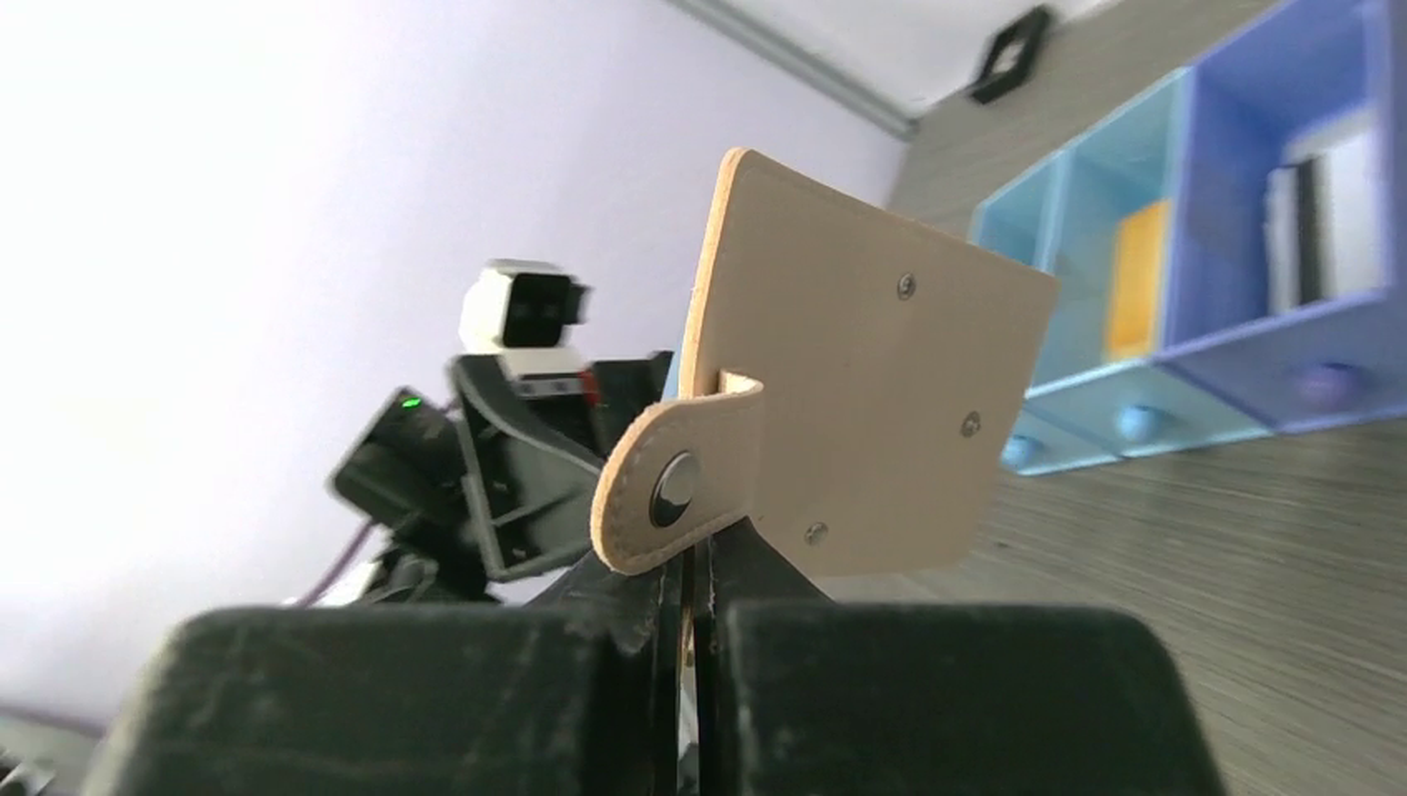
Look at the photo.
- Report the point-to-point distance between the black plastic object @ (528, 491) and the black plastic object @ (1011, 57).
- Around 62.1 cm, point to point.
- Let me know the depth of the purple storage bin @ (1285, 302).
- Looks like 30.4 cm.
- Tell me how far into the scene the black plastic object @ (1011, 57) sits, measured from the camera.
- Somewhere near 66.3 cm.
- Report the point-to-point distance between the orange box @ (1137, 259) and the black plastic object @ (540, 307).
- Approximately 32.2 cm.
